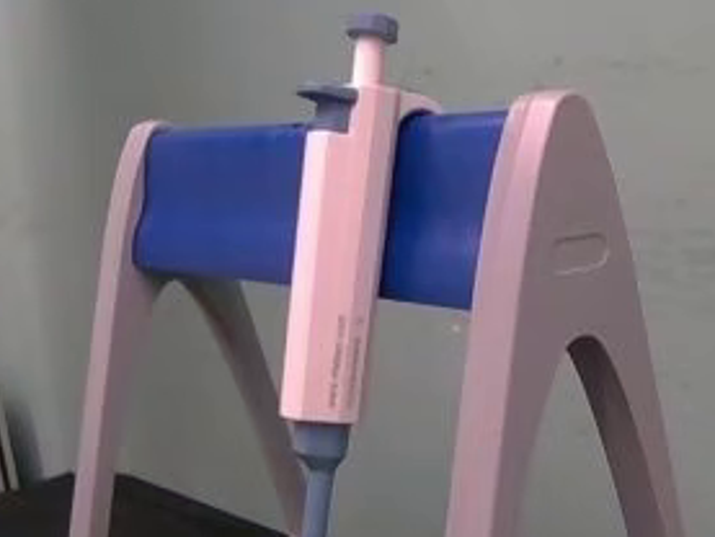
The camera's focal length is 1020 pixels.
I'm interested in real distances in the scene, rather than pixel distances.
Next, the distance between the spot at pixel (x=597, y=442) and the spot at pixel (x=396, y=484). 26.6 centimetres
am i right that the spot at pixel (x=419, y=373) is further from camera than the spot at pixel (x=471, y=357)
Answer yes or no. yes
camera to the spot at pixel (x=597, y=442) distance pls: 79.8 centimetres
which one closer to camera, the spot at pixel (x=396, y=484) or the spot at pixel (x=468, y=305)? the spot at pixel (x=468, y=305)
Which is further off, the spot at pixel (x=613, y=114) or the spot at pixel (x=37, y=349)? the spot at pixel (x=37, y=349)
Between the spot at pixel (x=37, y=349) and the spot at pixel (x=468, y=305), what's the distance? 136.7 centimetres
